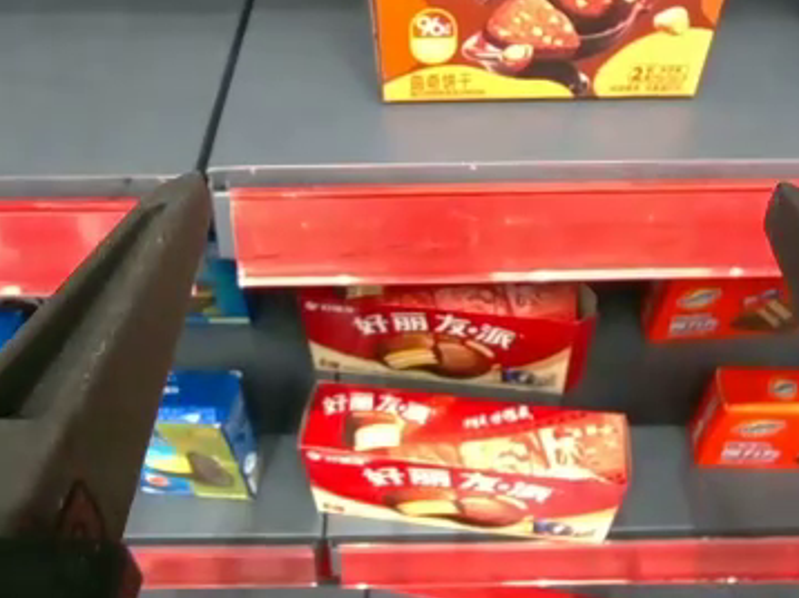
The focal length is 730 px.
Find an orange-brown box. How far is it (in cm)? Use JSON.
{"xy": [427, 458], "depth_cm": 51.8}
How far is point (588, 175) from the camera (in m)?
0.286
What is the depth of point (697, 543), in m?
0.573
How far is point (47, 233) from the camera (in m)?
0.288
